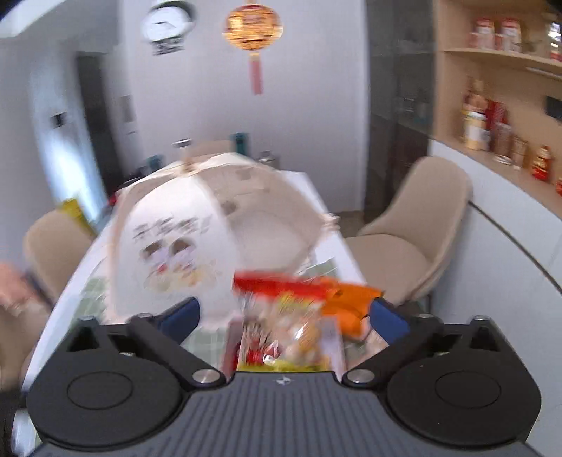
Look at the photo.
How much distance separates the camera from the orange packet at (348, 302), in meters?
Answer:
0.444 meters.
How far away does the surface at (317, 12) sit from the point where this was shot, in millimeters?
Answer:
1328 millimeters.
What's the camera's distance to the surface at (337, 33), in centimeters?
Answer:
143.1 centimeters.
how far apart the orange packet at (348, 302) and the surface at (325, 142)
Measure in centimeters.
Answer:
172.6 centimeters.
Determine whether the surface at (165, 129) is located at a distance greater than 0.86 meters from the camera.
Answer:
Yes.
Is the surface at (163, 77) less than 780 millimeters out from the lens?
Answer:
No.
